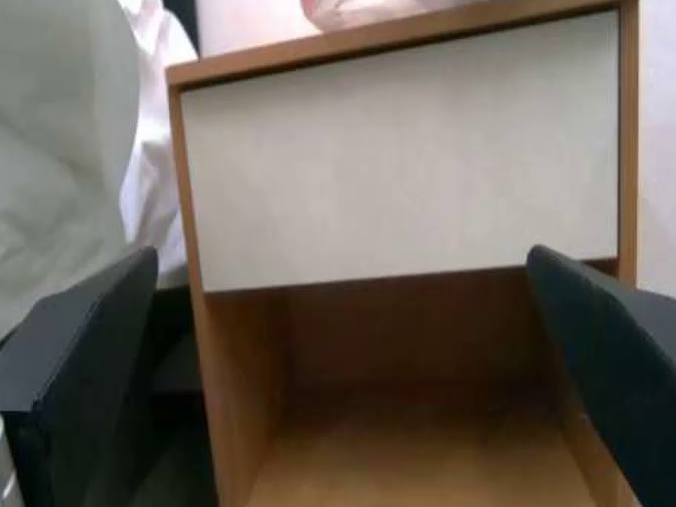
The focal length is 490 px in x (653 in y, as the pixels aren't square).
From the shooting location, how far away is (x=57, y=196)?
0.311 metres

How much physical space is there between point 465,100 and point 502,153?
1.77 inches

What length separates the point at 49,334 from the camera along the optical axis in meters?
0.087

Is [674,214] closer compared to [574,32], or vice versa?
[574,32]

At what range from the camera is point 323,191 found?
439 millimetres

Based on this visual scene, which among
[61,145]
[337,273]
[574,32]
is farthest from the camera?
[337,273]

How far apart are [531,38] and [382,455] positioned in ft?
1.304

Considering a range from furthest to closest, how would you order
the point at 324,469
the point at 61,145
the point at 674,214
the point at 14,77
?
the point at 674,214 > the point at 324,469 > the point at 61,145 > the point at 14,77

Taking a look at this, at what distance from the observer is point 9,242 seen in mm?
285

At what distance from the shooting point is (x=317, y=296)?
30.75 inches

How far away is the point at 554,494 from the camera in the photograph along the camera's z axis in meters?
0.529

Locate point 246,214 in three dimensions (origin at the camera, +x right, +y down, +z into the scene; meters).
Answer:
(-0.086, -0.027, 0.454)

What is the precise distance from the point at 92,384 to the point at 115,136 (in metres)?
0.240

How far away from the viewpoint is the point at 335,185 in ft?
1.432

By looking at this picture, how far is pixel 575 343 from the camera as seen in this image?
0.109 meters

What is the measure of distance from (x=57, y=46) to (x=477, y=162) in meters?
0.315

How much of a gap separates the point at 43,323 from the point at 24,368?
0.47 inches

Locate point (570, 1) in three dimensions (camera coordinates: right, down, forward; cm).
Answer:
(17.0, -13.9, 37.4)

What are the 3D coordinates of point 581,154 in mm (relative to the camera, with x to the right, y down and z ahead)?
(194, -59, 408)

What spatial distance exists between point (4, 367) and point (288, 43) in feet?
1.168

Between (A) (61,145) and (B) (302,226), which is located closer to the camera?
(A) (61,145)

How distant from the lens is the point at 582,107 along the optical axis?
1.315 feet
